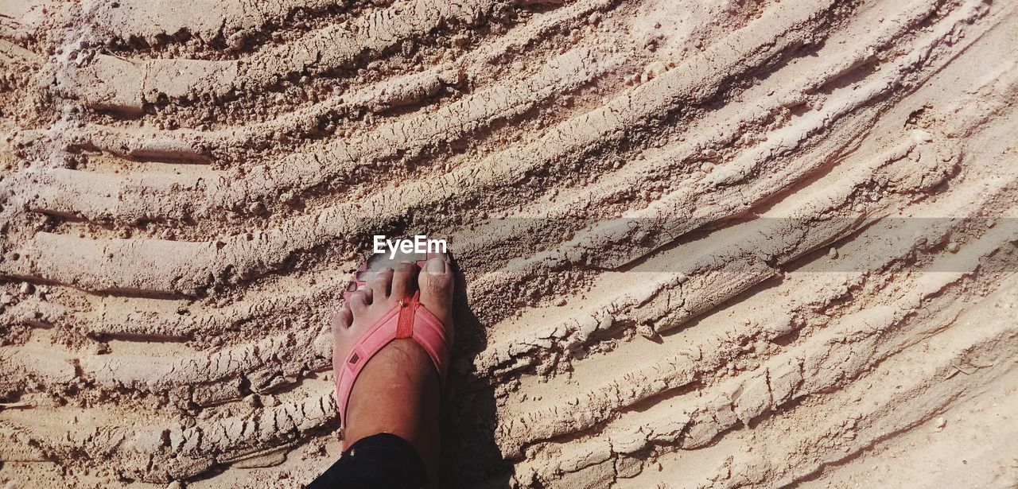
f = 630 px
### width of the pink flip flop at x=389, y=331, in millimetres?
Approximately 108 mm

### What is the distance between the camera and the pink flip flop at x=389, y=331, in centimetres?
Approximately 52.6 cm

